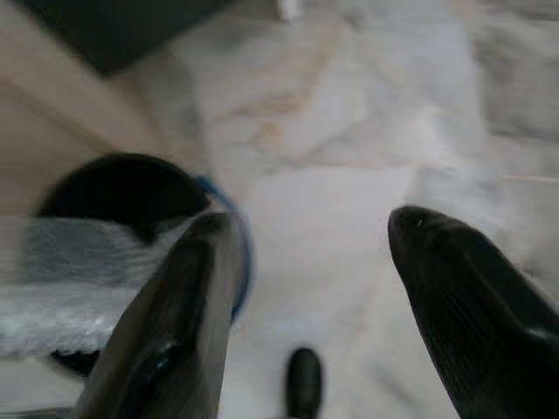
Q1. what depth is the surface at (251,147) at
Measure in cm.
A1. Roughly 79.0 centimeters from the viewpoint.

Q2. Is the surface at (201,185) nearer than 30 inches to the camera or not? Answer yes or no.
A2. yes

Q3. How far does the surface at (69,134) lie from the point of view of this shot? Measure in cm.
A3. Estimated at 40.0 centimeters.

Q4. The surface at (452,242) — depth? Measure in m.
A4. Roughly 0.070 meters from the viewpoint.

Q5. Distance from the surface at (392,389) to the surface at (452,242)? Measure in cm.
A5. It comes to 65.5 centimeters.

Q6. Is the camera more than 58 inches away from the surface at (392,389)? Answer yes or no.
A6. no

